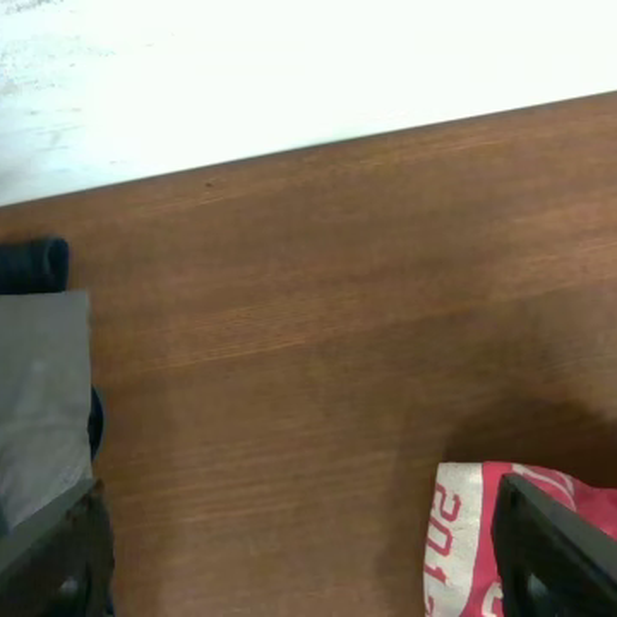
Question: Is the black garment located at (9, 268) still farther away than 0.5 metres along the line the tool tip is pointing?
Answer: no

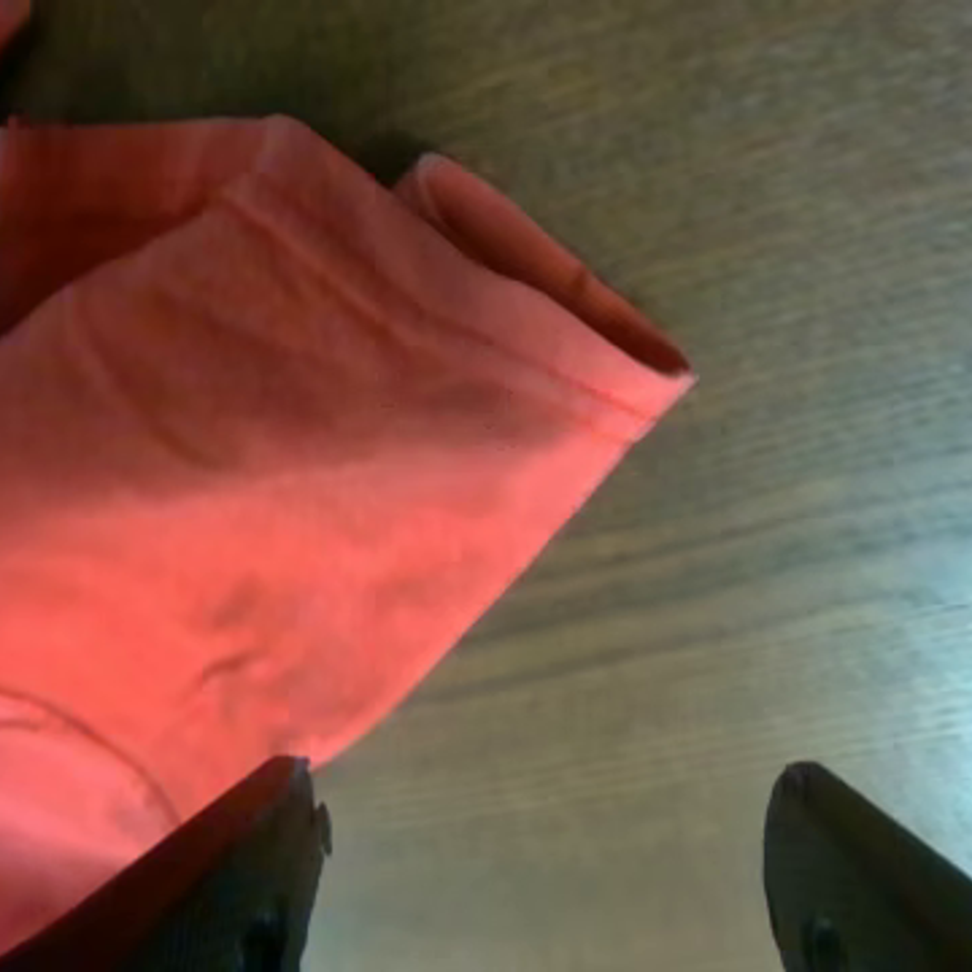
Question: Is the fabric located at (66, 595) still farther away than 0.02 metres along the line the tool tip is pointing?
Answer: yes

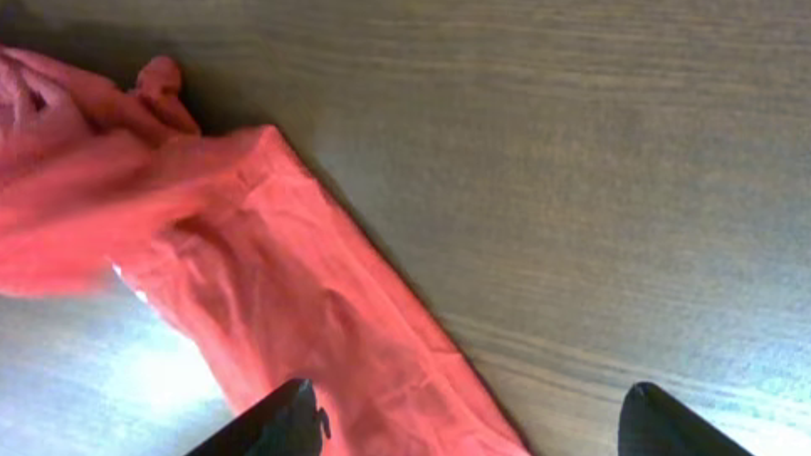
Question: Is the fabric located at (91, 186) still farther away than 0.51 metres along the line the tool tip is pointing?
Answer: no

